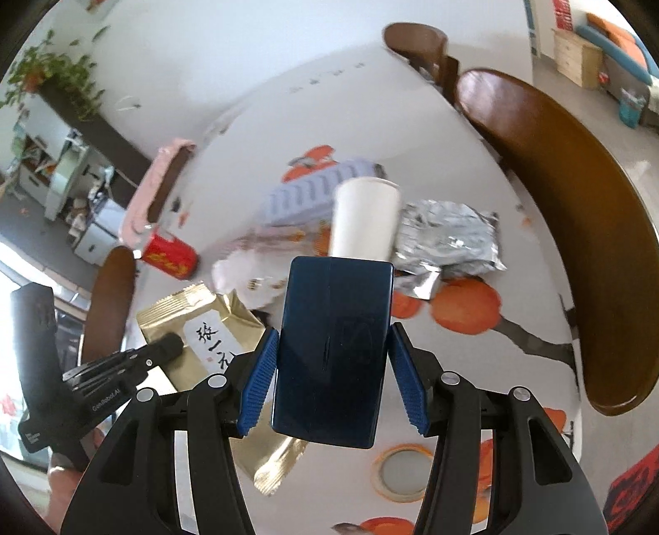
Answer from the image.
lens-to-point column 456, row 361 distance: 19.2 centimetres
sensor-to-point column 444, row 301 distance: 22.1 centimetres
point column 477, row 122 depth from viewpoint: 29.5 centimetres
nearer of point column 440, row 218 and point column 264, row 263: Point column 440, row 218
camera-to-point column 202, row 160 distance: 68.5 centimetres
